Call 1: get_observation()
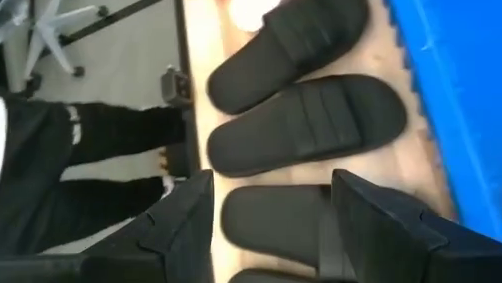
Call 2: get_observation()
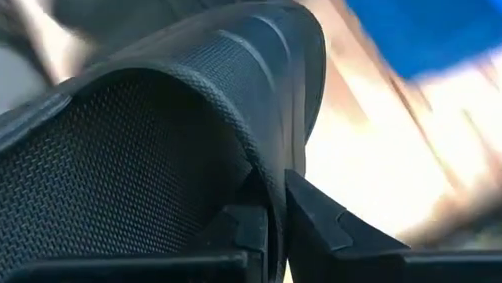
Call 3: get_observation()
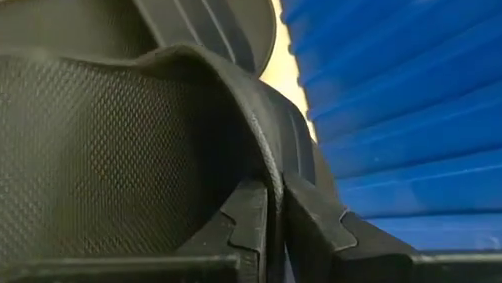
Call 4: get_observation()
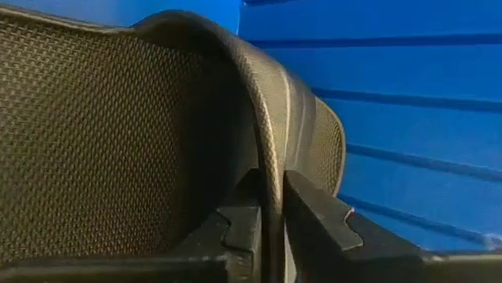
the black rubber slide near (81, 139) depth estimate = 11.0 centimeters
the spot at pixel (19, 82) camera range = 9.9 centimeters
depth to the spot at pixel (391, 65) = 16.8 centimeters
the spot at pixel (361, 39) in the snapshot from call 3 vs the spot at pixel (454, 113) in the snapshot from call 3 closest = the spot at pixel (454, 113) in the snapshot from call 3
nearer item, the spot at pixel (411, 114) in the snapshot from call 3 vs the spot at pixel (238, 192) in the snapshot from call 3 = the spot at pixel (238, 192) in the snapshot from call 3
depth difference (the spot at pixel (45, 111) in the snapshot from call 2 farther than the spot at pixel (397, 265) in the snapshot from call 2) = 5.8 centimeters
